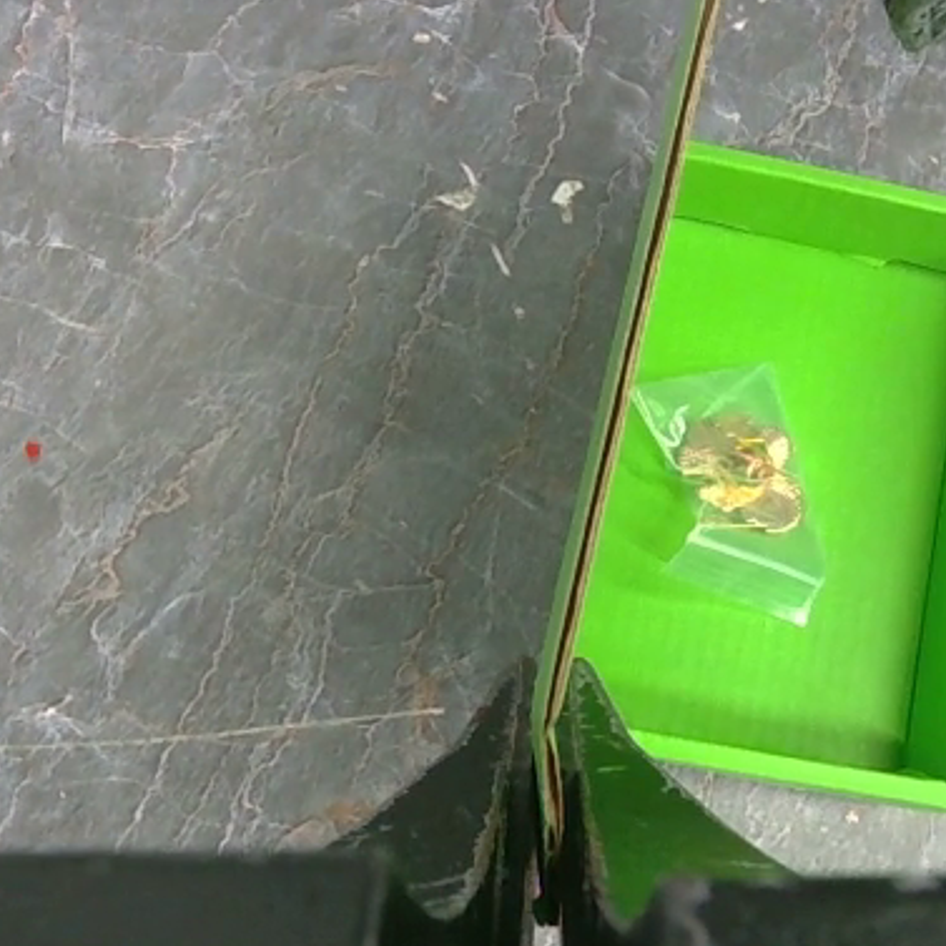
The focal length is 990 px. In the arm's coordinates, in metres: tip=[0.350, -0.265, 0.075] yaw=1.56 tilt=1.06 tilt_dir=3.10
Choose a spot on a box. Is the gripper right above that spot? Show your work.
Box: pixel (876, 292)
Spot straight below the gripper: (531, 707)
Error right in the picture ≈ 0.081 m
Error up in the picture ≈ 0.097 m
Picture right, in the arm's axes = (cos(yaw), sin(yaw)) = (cos(1.56), sin(1.56)) = (0.011, 1.000)
Picture up, in the arm's axes = (-sin(yaw), cos(yaw)) = (-1.000, 0.011)
Move = error right × picture right + error up × picture up = 0.081 × (0.011, 1.000) + 0.097 × (-1.000, 0.011) = (-0.096, 0.082) m
Target = tip + move = (0.350, -0.265) + (-0.096, 0.082) = (0.254, -0.183) m
Distance to move = √((-0.096)² + 0.082²) = 0.126 m
Lined up (within 0.02 m)? 0.126 ≥ 0.02, so no
